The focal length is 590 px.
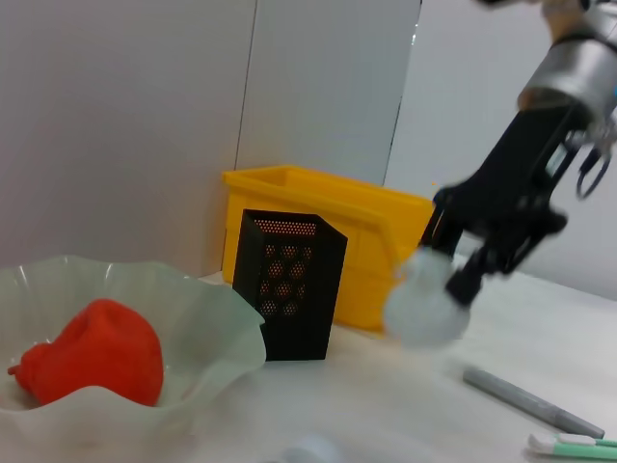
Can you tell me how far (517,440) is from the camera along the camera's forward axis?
43.0 cm

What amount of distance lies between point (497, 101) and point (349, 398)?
1.982 feet

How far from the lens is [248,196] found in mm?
597

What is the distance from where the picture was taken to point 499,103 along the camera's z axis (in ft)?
2.910

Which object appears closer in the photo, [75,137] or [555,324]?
[75,137]

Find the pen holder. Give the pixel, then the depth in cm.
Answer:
(289,285), 46.7 cm

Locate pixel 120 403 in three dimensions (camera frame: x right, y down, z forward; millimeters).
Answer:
(-92, 86, 298)

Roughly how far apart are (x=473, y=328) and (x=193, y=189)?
0.330 m

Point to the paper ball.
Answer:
[422,301]

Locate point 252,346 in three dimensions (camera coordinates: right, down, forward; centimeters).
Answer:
(-3.3, 7.5, 39.1)

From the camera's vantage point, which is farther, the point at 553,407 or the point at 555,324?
the point at 555,324

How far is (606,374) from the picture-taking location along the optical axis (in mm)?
569

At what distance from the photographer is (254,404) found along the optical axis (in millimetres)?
420

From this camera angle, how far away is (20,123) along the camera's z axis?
0.422 meters

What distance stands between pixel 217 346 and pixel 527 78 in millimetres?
655

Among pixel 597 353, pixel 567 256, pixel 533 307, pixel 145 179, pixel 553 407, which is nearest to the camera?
pixel 553 407

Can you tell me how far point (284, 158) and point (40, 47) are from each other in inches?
13.65

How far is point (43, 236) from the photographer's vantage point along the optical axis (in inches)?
18.28

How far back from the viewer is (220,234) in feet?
2.145
